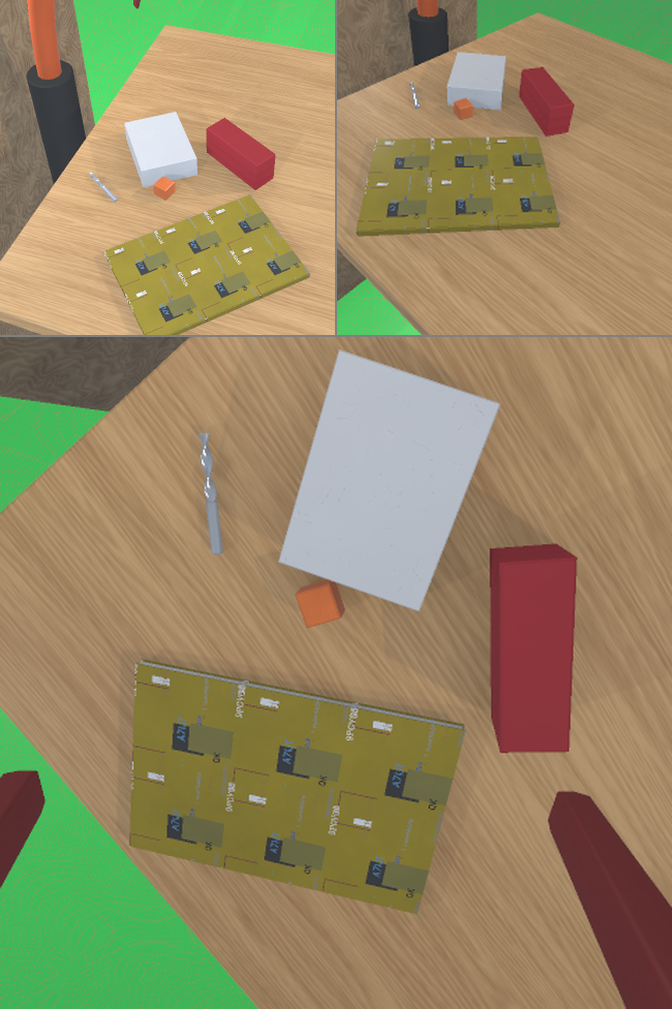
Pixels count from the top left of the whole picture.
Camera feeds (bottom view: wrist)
<question>Kindly provide the distance between the cube at (320, 603) and the book at (288, 784). [millimetres] Digits only.</question>
<answer>148</answer>
<question>Which is closest to the camera between the spot at pixel (602, 1008) and the box at (384, 480)?</question>
<answer>box at (384, 480)</answer>
<question>How far is the spot at pixel (393, 773) to the block at (531, 646), in millimetres? Digits only.</question>
<answer>146</answer>
<question>What's the camera's distance to the cube at (320, 603), in millimetres? Digits only.</question>
<answer>380</answer>
